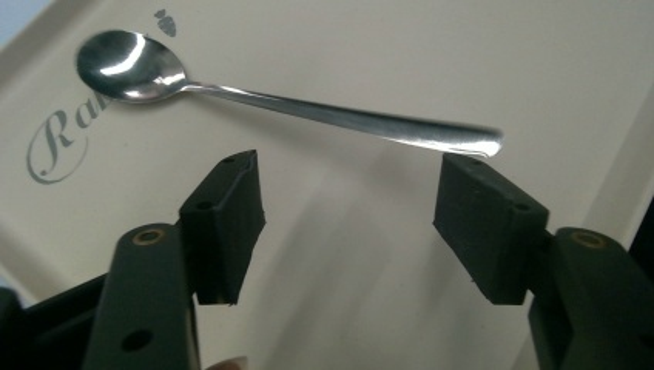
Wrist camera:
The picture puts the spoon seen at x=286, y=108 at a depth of 15 cm.
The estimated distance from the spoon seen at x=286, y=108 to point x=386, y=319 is 9 cm.
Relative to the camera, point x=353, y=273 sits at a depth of 13 cm.
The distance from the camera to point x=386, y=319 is 12 cm.
